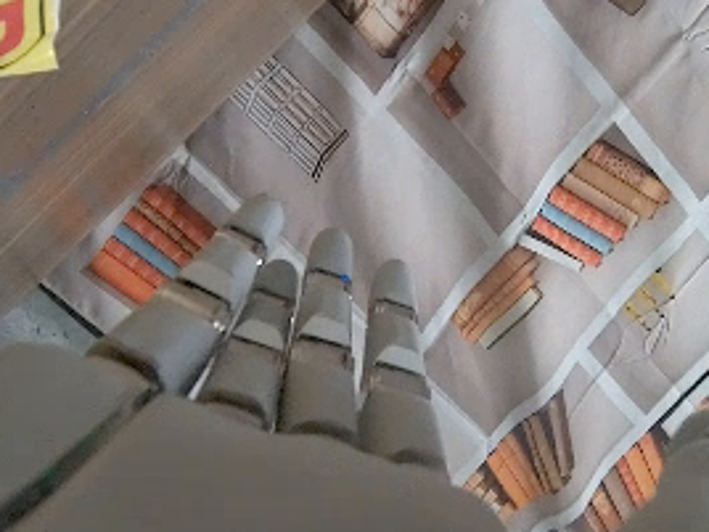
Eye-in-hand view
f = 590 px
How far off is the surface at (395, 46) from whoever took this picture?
63.0 cm
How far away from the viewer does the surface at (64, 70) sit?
31.5 cm
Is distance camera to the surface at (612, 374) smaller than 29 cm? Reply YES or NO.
NO
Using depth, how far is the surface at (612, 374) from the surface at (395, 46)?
43.8 cm
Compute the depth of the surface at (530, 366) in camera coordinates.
68.8 cm
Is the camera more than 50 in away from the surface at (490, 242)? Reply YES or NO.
NO
